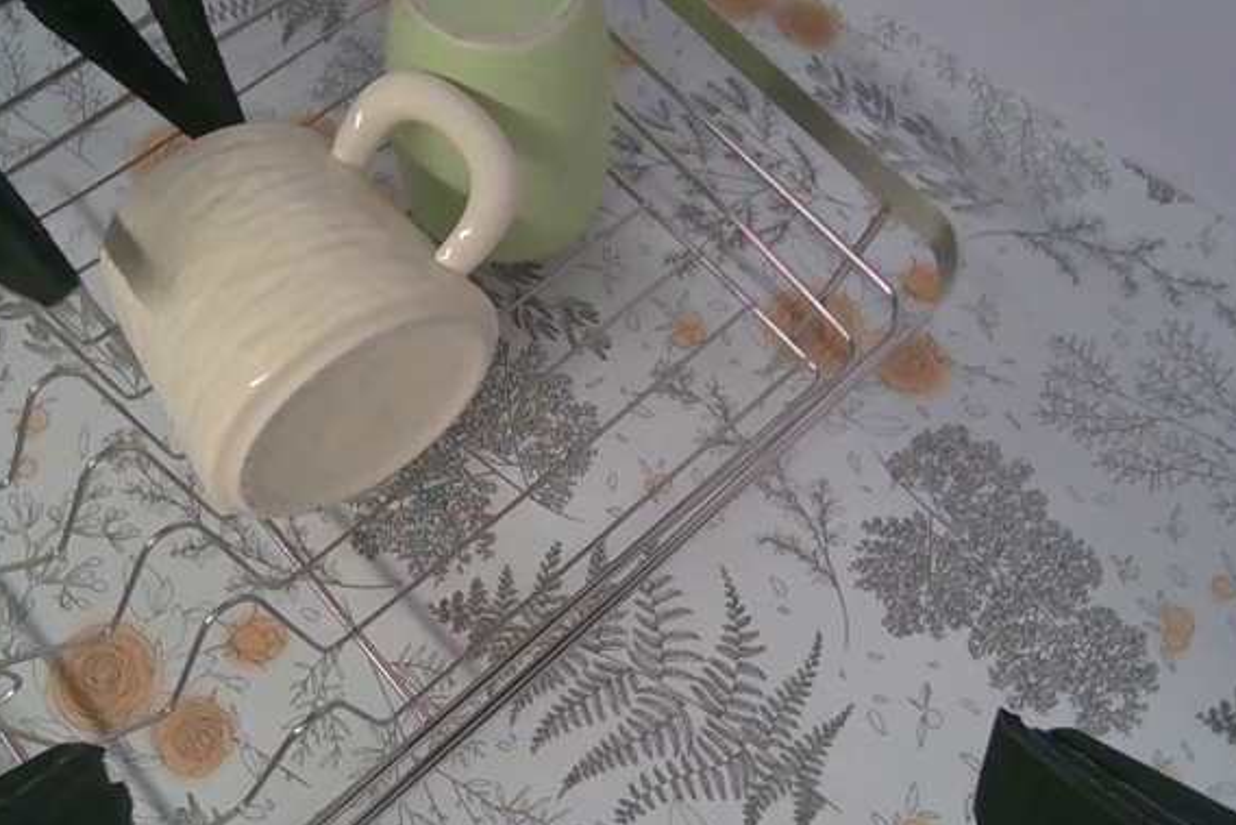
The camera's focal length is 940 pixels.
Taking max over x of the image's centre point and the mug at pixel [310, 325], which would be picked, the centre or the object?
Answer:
The centre.
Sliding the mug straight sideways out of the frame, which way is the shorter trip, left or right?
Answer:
Left.
